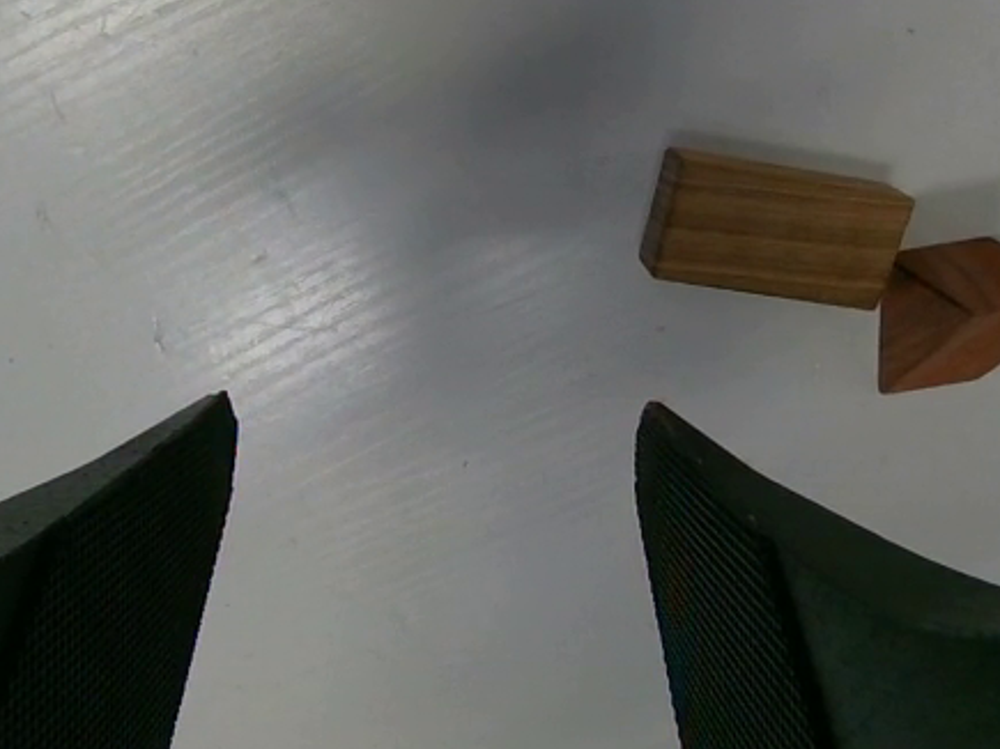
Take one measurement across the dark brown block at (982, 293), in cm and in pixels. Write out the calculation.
Real size ≈ 3.4 cm
Opposite edges: (974, 242), (994, 369)
Size in pixels = √((994 − 974)² + (369 − 242)²) = 129 px
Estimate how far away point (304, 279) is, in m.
0.225
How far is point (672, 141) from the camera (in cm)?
21.8
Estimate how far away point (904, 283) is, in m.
0.224
